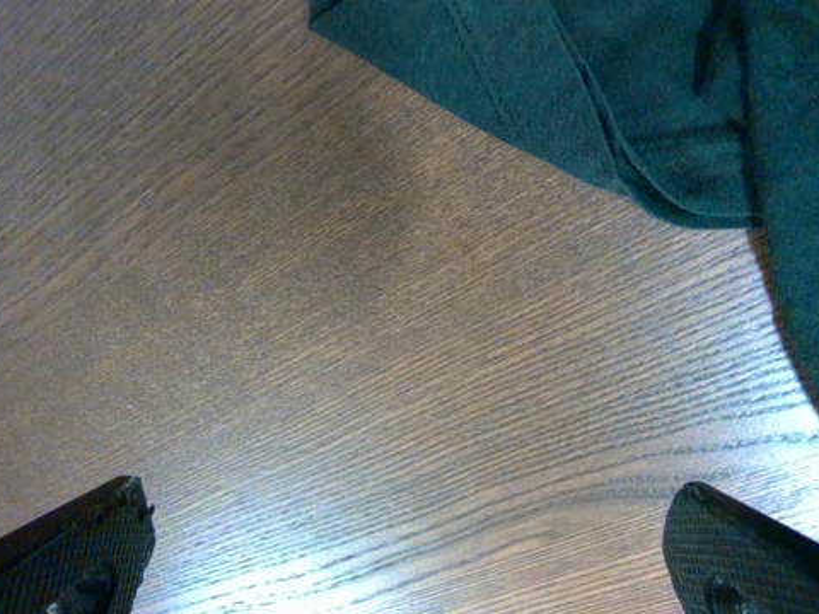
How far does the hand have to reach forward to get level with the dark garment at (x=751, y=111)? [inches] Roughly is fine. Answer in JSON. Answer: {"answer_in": 3}
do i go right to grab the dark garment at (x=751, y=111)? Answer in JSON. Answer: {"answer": true}
